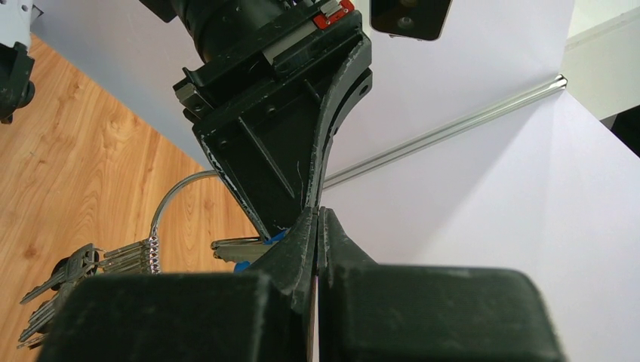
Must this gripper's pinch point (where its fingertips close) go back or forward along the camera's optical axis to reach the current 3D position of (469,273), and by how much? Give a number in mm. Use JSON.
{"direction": "back", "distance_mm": 114}

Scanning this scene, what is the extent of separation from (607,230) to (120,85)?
1.056 meters

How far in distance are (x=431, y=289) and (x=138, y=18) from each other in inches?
27.66

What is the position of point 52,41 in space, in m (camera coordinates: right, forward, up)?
(-0.476, 0.577, 0.249)

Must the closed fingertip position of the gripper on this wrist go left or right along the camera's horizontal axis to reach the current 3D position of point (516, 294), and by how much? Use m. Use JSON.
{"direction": "right", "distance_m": 0.027}

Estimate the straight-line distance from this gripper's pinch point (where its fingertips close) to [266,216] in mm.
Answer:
23

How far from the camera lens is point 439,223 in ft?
2.723

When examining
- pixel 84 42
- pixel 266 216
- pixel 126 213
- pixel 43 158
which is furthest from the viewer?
pixel 84 42

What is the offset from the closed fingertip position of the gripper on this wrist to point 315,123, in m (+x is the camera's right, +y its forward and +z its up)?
(0.005, 0.017, 0.047)

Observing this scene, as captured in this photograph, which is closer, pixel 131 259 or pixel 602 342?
pixel 131 259

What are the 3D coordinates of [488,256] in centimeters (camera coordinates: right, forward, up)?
(39.8, 74.5, -17.8)

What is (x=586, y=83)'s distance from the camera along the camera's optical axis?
1205 mm

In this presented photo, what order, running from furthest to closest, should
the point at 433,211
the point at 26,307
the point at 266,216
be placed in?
the point at 433,211 > the point at 26,307 > the point at 266,216

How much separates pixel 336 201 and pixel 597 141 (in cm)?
67.2

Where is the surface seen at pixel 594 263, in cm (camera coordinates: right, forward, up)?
(56.6, 65.4, -17.2)

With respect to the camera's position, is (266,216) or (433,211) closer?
(266,216)

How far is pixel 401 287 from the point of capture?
0.110 ft

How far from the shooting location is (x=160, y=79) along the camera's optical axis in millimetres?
668

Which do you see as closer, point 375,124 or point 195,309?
point 195,309

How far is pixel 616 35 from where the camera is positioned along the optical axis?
1068 millimetres

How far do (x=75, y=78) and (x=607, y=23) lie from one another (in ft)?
4.766

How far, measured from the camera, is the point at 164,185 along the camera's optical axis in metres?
0.657

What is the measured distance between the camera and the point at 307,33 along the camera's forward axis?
0.503 feet

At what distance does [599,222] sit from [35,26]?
115.3 cm

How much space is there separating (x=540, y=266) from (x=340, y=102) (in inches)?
28.81

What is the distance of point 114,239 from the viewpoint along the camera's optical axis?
1.628ft

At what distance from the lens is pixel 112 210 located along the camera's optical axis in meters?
0.514
